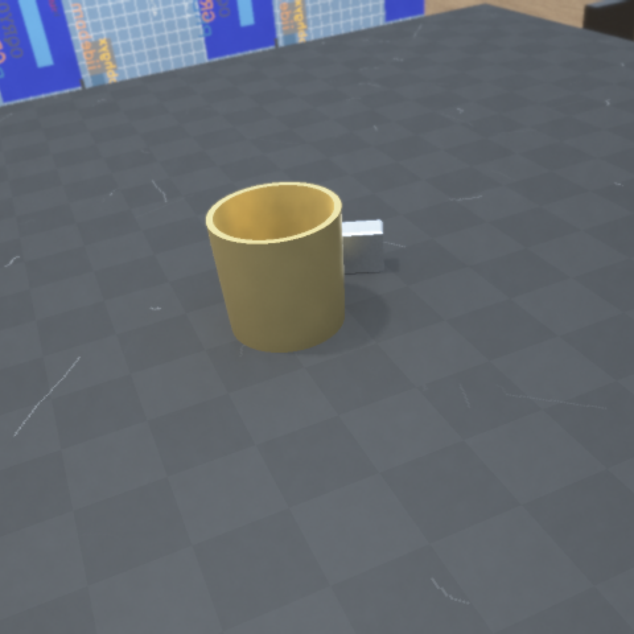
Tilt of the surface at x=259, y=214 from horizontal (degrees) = 88
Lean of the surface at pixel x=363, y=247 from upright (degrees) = 0
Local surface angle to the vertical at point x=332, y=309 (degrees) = 3
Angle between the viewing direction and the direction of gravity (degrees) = 56
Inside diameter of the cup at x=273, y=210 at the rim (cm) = 4
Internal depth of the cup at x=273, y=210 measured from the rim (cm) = 4
